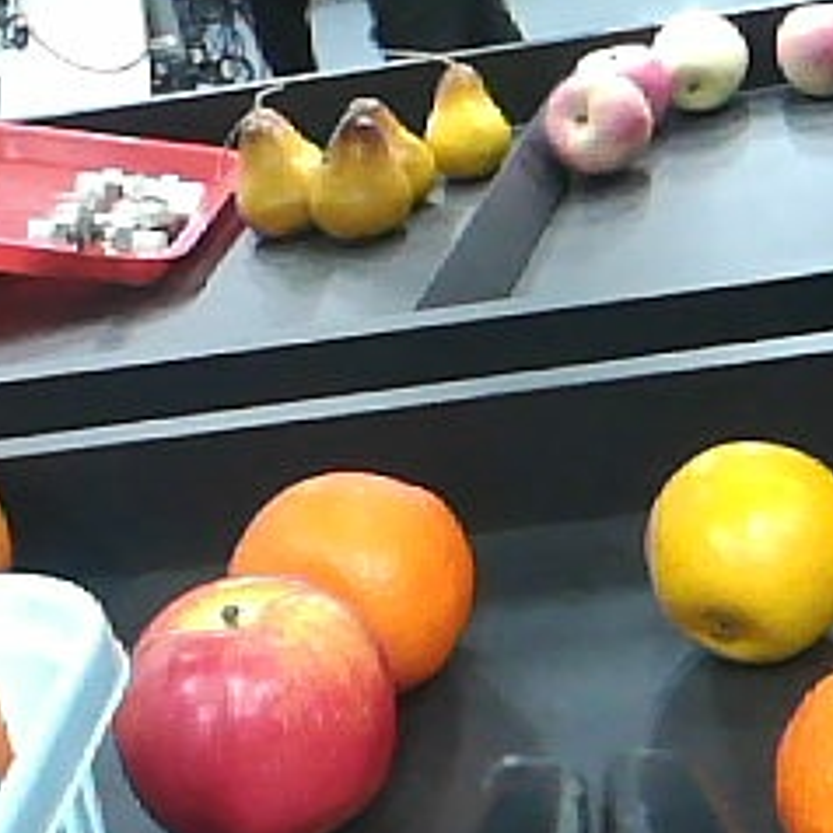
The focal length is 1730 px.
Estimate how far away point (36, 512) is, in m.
0.82
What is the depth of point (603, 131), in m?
1.28
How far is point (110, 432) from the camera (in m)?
0.82
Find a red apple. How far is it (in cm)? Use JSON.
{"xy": [600, 124], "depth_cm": 128.2}
